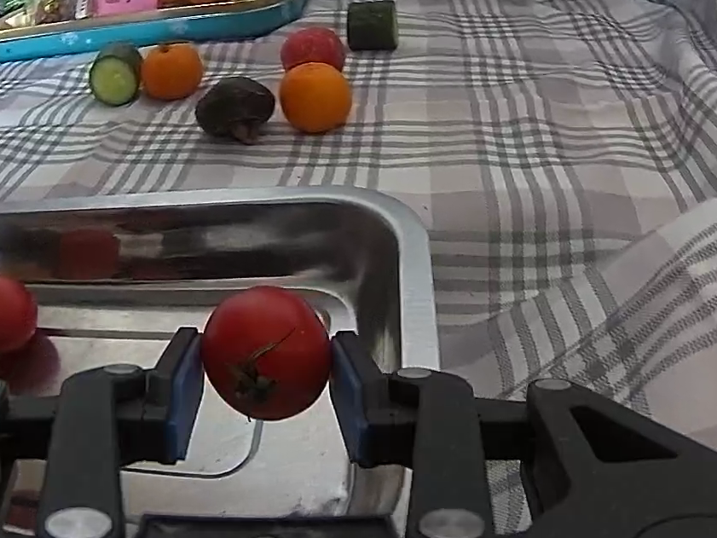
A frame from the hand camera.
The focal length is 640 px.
A gripper sweeps horizontally across the image from the left edge to the right edge. Which does it pass first, the green fruit at [113, 76] or the orange at [317, 95]?

the green fruit

Would the green fruit at [113, 76] have to move leftward in the image to sit directly above or below the orange at [317, 95]?

no

